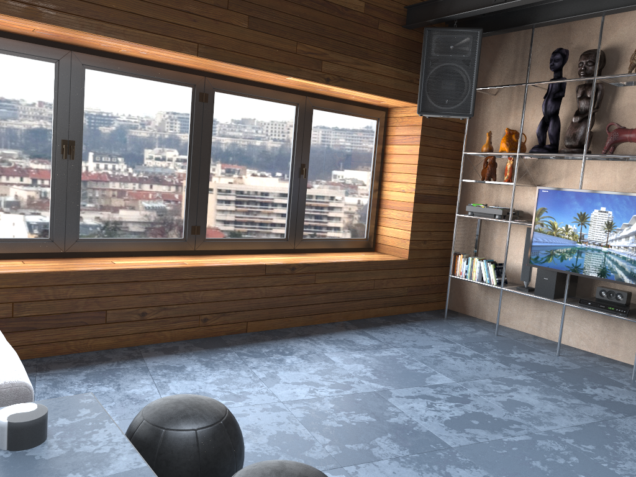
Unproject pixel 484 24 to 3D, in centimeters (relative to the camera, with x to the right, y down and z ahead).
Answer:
(144, -185, 478)

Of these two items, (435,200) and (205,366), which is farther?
(435,200)

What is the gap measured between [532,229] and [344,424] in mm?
2442

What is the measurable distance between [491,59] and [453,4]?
1049mm

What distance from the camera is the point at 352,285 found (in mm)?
4808

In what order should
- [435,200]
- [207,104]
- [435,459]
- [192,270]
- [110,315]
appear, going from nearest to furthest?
[435,459] < [110,315] < [192,270] < [207,104] < [435,200]

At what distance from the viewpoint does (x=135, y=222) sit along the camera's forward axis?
4.06 meters

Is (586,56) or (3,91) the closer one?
(3,91)

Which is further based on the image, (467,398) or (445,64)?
(445,64)

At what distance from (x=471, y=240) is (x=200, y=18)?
10.4 feet

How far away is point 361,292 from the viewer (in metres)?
4.88

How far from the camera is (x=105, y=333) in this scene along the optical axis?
3564 mm

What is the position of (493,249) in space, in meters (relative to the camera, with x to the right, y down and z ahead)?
(1.66, 0.12, 5.21)

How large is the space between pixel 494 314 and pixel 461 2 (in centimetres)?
277

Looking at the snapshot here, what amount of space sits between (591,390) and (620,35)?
2.73 m

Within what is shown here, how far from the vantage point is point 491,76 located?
5.23 m

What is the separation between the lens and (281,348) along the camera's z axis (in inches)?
154

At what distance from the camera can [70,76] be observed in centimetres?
365

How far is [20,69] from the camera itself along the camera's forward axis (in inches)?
137

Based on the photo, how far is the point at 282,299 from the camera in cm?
438

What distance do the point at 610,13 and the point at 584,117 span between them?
0.75 m

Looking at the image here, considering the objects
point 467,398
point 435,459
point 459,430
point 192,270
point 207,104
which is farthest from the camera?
point 207,104

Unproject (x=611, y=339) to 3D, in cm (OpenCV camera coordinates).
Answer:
(232, 81, 435)
